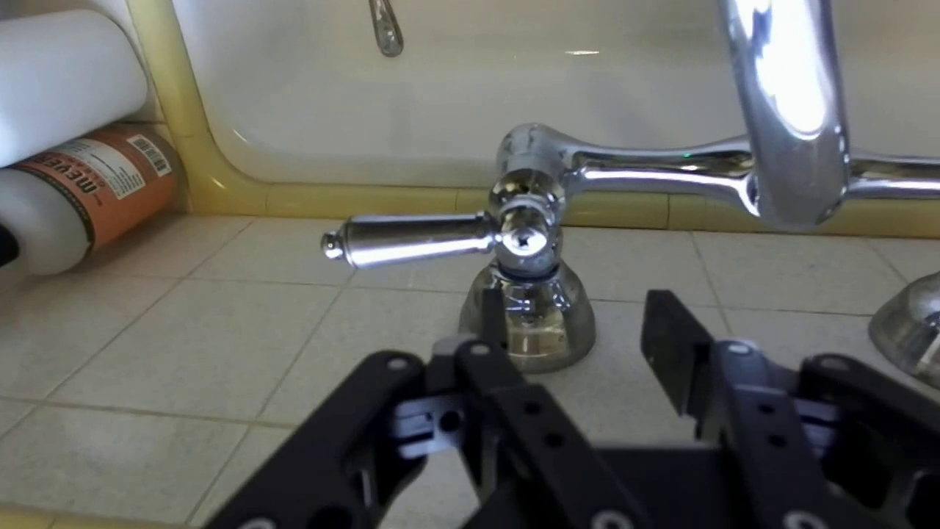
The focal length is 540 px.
* **point-to-point distance the lever knob at (418, 237)–the short spout at (797, 117) (cm):** 12
* **the lever knob camera depth (cm):** 19
* **approx. length of the lever knob (cm):** 6
